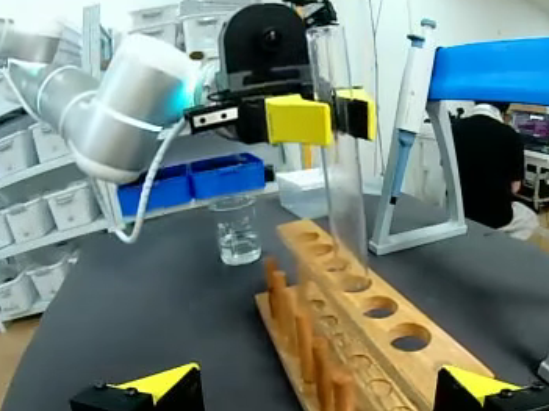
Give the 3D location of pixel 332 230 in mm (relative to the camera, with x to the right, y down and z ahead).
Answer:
(33, 14, 188)

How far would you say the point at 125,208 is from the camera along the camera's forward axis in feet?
5.682

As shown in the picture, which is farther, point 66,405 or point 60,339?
point 60,339

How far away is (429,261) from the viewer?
1.238 feet

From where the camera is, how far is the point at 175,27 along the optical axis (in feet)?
5.531

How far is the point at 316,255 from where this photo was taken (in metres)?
0.246

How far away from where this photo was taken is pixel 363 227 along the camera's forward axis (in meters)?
0.183

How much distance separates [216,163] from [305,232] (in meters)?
2.048

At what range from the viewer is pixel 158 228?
666mm

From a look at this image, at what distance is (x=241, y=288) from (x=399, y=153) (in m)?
0.244

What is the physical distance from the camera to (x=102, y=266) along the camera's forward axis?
51.3cm

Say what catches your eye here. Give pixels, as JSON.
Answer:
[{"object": "beaker", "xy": [233, 232]}]

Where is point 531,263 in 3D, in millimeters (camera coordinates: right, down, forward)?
(328, 64, 326)

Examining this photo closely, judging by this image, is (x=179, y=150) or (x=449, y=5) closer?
(x=179, y=150)

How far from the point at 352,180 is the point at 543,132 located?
2.145 meters

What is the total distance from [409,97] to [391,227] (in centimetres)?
23.3

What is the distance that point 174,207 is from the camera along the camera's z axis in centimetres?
179.6
